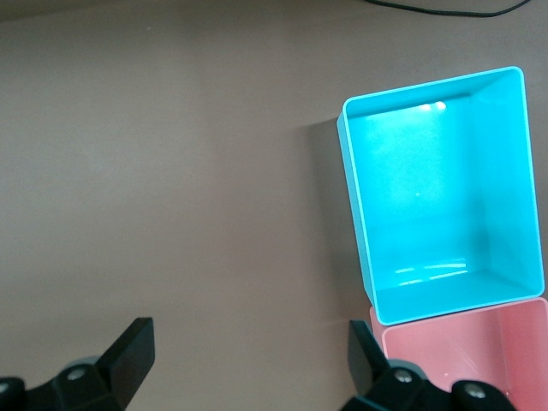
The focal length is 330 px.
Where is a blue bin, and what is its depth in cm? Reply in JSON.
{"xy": [437, 153], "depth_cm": 54.3}
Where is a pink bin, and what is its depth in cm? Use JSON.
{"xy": [495, 346], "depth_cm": 57.7}
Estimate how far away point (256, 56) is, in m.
0.525
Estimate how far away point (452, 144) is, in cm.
54.1
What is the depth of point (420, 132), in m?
0.539
